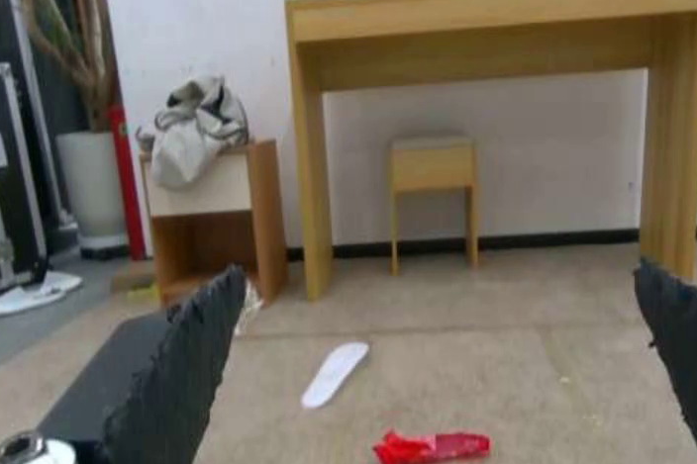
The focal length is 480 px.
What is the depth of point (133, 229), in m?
2.381
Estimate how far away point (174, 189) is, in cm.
165.1
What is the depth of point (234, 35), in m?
2.079
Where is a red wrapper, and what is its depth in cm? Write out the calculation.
Position in the image: (398, 450)
Edge pixels: (376, 453), (485, 435)
Size in pixels = √((485 − 376)² + (453 − 435)²) = 110 px
True size ≈ 21.6 cm
Depth = focal length × true size ÷ size in pixels = 480 × 21.6 ÷ 110 = 94.3 cm
